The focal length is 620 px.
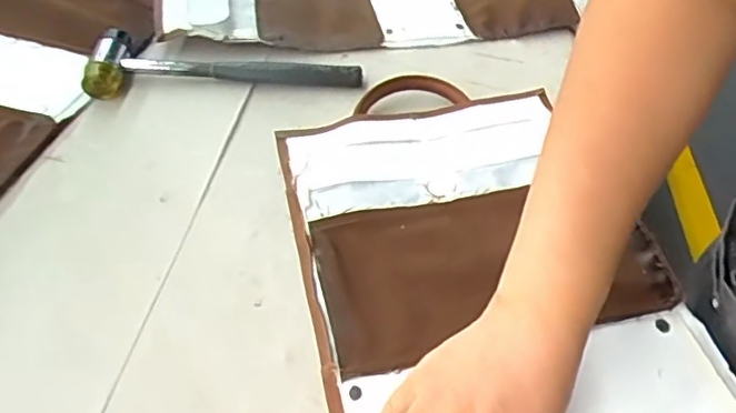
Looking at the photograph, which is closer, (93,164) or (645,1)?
(645,1)

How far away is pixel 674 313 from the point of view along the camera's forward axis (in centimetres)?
40.1

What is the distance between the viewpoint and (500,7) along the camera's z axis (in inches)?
25.47

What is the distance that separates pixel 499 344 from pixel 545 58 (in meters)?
0.376

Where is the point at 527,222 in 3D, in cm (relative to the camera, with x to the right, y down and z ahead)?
(8.3, 0.8, 32.4)

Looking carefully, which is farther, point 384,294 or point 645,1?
point 384,294

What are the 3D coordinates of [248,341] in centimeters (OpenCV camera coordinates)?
(-7.3, 8.3, 38.1)

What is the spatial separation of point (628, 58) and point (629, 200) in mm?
70

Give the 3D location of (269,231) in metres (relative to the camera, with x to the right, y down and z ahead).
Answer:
(-0.070, 0.018, 0.444)

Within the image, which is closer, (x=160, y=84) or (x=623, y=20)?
(x=623, y=20)

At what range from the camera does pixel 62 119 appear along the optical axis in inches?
19.74

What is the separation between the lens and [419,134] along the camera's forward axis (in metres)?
0.506

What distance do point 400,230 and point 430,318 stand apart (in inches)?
2.92

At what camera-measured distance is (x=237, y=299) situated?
1.320 ft

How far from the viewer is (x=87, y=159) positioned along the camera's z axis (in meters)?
0.482

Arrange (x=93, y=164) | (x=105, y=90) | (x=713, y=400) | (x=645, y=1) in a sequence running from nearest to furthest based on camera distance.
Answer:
(x=645, y=1) < (x=713, y=400) < (x=93, y=164) < (x=105, y=90)

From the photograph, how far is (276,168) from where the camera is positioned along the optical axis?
49.4cm

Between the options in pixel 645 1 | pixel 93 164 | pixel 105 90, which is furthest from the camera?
pixel 105 90

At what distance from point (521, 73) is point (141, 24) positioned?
0.375 metres

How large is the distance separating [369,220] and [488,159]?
115 millimetres

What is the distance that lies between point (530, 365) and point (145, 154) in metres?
0.338

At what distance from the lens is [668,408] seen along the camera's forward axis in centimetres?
35.5

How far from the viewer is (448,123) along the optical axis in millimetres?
514
